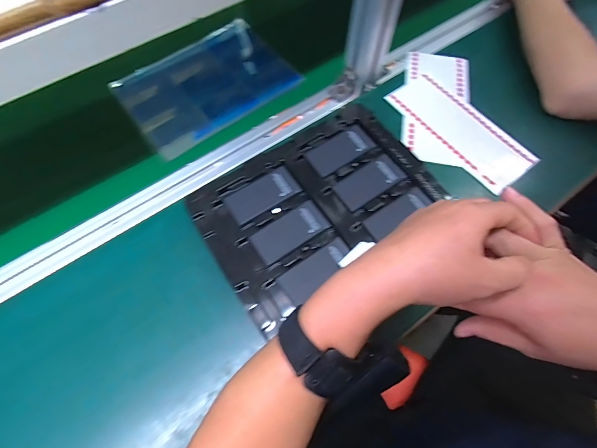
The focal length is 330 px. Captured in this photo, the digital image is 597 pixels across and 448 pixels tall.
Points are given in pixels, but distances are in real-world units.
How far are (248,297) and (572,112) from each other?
660 mm

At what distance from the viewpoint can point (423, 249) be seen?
0.217 meters

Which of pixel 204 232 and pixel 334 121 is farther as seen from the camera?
pixel 334 121

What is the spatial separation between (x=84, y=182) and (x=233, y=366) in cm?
44.7

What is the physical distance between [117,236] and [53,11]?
25.1 cm

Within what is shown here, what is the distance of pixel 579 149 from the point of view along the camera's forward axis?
1.971 ft

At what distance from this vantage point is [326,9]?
22.30 inches

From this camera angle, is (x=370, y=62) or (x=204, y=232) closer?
(x=204, y=232)

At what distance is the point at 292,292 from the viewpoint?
0.355 m

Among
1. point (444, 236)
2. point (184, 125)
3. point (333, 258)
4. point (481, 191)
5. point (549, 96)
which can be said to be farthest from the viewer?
point (549, 96)

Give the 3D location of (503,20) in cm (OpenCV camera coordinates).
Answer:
(35.1, -34.8, 56.2)

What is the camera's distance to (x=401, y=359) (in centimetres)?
26.6

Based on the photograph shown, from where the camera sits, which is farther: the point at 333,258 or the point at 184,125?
the point at 184,125

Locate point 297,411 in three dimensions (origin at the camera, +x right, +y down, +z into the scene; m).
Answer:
(0.000, 0.136, 0.238)

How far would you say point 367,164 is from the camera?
1.373 feet

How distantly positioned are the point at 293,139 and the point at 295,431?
32.2 cm

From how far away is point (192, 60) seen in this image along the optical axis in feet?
1.703

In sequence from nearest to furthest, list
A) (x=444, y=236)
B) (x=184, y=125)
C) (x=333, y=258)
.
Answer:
1. (x=444, y=236)
2. (x=333, y=258)
3. (x=184, y=125)

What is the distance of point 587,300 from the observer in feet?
0.749

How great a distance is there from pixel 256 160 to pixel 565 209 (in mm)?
747

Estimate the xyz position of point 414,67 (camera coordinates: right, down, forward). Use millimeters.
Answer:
(181, -245, 514)

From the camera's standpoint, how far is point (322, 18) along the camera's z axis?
1.911ft

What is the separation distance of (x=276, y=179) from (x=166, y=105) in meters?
0.222
